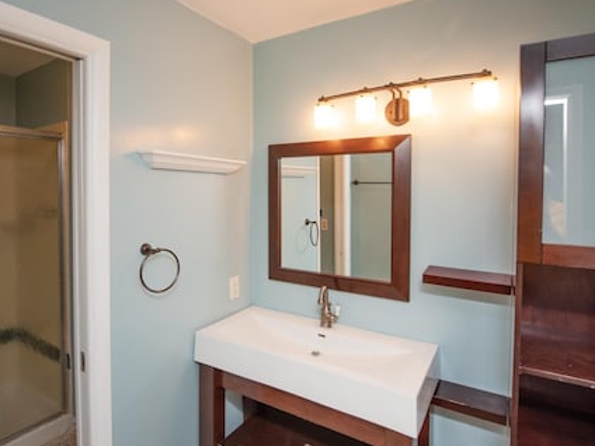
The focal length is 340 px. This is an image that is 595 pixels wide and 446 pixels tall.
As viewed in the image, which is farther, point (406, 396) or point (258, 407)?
point (258, 407)

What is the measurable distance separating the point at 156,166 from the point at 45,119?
5.26 ft

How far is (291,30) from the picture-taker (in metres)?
1.79

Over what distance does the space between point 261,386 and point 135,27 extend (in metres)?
1.59

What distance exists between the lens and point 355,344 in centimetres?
167

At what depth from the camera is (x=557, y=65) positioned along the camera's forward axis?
3.41ft

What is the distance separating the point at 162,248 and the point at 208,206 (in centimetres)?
34

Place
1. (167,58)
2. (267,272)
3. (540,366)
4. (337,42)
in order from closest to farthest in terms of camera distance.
1. (540,366)
2. (167,58)
3. (337,42)
4. (267,272)

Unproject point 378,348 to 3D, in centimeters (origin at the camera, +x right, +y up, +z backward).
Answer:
(35, -55, -163)

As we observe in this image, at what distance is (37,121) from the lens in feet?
7.72

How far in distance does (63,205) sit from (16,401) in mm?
1371

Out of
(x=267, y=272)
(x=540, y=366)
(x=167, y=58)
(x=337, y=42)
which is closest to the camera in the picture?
(x=540, y=366)

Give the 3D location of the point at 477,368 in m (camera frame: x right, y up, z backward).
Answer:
(0.74, -0.60, -1.57)

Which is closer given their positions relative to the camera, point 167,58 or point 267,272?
point 167,58

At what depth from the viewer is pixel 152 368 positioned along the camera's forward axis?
59.2 inches

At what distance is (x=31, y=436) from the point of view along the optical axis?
224 cm

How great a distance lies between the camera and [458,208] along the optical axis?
1545 mm

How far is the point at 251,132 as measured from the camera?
1.99 meters

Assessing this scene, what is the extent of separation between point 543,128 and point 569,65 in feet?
0.64

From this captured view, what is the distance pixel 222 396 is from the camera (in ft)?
5.57

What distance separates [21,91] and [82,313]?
2.24 metres

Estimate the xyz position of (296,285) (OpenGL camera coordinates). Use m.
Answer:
(-0.02, -0.33, -1.94)
